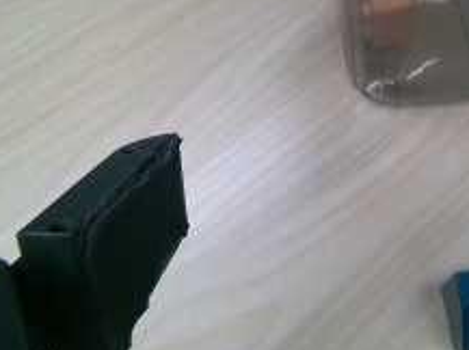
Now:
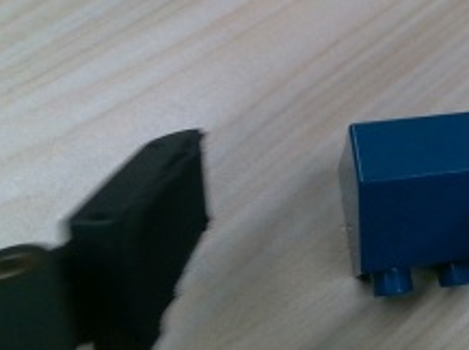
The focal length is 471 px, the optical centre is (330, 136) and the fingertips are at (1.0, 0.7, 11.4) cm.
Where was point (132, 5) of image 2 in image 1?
[306, 184]
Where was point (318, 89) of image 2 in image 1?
[424, 235]
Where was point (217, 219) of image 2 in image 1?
[371, 318]
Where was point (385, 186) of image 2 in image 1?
out of view
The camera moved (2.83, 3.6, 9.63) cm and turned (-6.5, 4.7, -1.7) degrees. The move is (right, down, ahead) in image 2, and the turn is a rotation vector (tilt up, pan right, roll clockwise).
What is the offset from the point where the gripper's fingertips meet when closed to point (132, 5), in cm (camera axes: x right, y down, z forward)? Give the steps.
In image 1: (306, 184)
Lens distortion: small
Corrected for the turn = (306, 184) rotated by (6.5, -4.7, 1.7) degrees = (267, 129)
Shift in x = 267 - 132 = 135 px
Pixels from centre = 267 - 330 = -63 px
Depth = (focal length * move right - pixels from centre * move ahead) / shift = (471 * 2.83 - (-63) * 9.63) / 135 = (1332.93 - (-606.69)) / 135 = 1939.62 / 135 = 14.4 cm
Right of the camera = (x - centre x) * depth / focal length = (132 - 330) * 14.4 / 471 = -6.1 cm
Down from the camera = (y - centre y) * depth / focal length = (5 - 136) * 14.4 / 471 = -4.0 cm
From the fingertips = (right, down, depth) - fingertips = (-6.1, -4.0, 14.4) - (1.0, 0.7, 11.4) = (-7.1, -4.7, 3.0) cm
Would the fingertips close on that exact spot? no
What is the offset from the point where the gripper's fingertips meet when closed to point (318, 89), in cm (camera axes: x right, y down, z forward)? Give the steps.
In image 1: (424, 235)
Lens distortion: small
Corrected for the turn = (424, 235) rotated by (6.5, -4.7, 1.7) degrees = (381, 181)
Shift in y = 181 - 89 = 92 px
Pixels from centre = 181 - 136 = 45 px
Depth = (focal length * move down - pixels from centre * move ahead) / shift = (471 * 3.6 - 45 * 9.63) / 92 = (1695.6 - 433.35) / 92 = 1262.25 / 92 = 13.7 cm
Right of the camera = (x - centre x) * depth / focal length = (318 - 330) * 13.7 / 471 = -0.3 cm
Down from the camera = (y - centre y) * depth / focal length = (89 - 136) * 13.7 / 471 = -1.4 cm
From the fingertips = (right, down, depth) - fingertips = (-0.3, -1.4, 13.7) - (1.0, 0.7, 11.4) = (-1.3, -2.1, 2.3) cm
Would the fingertips close on that exact spot? no
